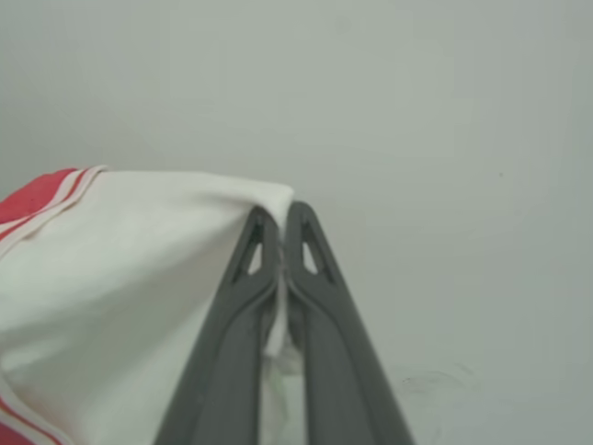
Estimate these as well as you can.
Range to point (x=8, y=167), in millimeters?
approximately 486 mm
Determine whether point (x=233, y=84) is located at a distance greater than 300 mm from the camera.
yes
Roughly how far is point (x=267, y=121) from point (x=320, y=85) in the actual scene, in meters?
approximately 0.063 m
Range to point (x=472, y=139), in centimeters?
approximately 42.7 cm
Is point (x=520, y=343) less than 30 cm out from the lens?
no
